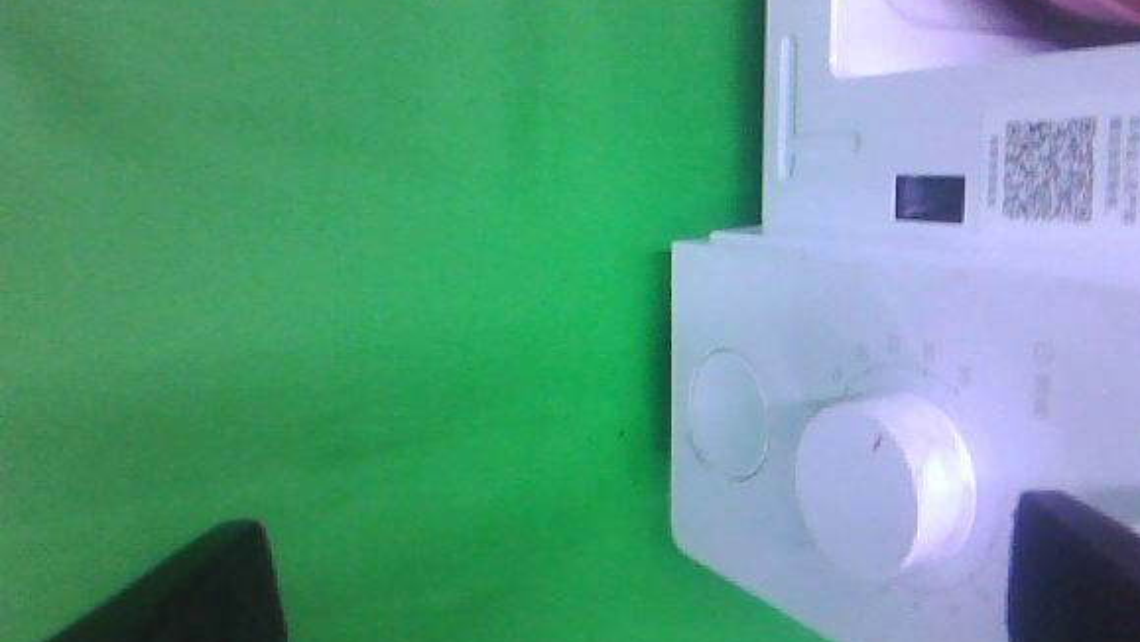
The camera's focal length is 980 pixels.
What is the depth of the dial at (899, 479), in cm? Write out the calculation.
Physical size ~ 3.7 cm
Endpoints: (802, 512), (970, 456)
Apparent size = sqrt((970 - 802)**2 + (512 - 456)**2) = 177 px
Distance from the camera = focal length * physical size / apparent size = 980 * 3.7 / 177 = 20.5 cm
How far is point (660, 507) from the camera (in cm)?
31.5
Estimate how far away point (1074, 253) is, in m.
0.186
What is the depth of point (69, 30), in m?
0.206
